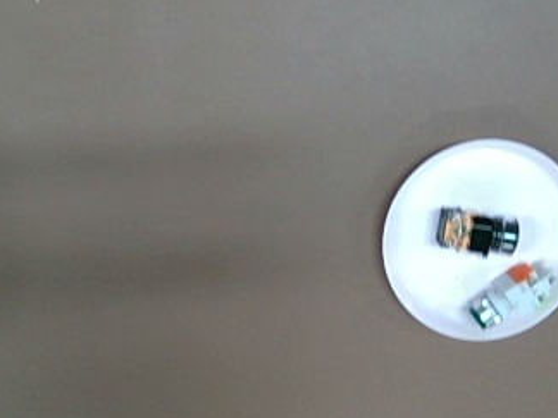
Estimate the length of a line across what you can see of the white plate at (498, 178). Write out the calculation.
Physical size ≈ 18.3 cm
Edges: (484, 140), (484, 339)
Size in pixels = 339 − 140 = 199 px
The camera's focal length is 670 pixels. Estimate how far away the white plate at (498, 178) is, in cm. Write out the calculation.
Depth = focal length × physical size / size in pixels = 670 × 18.3 / 199 = 61.6 cm
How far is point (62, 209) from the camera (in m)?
0.60
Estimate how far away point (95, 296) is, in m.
0.62
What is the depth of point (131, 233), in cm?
60.6
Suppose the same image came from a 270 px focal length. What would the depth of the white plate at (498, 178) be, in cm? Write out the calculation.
Depth = focal length × physical size / size in pixels = 270 × 18.3 / 199 = 24.8 cm
